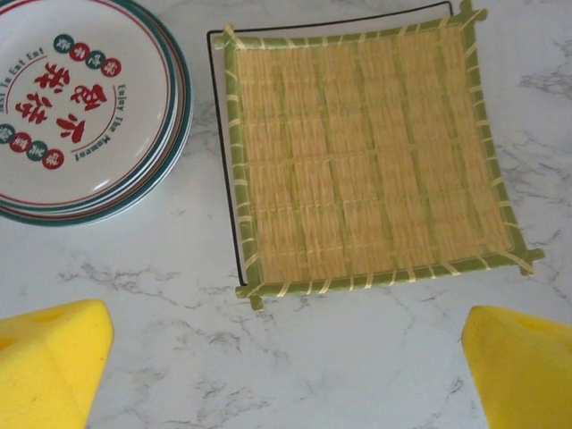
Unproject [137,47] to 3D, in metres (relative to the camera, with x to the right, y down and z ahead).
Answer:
(-0.118, -0.132, 0.276)

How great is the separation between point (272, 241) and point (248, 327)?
7.5cm

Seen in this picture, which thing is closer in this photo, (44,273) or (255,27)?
(44,273)

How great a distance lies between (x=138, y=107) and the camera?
271 mm

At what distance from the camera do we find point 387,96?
0.963ft

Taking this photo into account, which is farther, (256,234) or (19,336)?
(256,234)

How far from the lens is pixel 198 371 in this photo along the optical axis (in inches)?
10.86

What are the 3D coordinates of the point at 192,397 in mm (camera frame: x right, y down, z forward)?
(-73, 145, 273)

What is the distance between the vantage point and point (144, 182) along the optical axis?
0.26 metres

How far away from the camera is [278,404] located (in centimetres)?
27.3

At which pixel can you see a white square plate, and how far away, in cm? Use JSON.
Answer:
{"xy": [215, 54], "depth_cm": 28.8}

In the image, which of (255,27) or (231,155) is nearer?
(231,155)

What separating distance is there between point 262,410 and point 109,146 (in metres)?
0.24

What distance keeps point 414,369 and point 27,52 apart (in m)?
0.40

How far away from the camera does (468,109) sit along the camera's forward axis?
11.33 inches

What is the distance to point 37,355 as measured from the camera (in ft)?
0.23

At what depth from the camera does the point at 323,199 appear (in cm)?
27.9

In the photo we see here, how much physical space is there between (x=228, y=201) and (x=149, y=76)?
116 mm
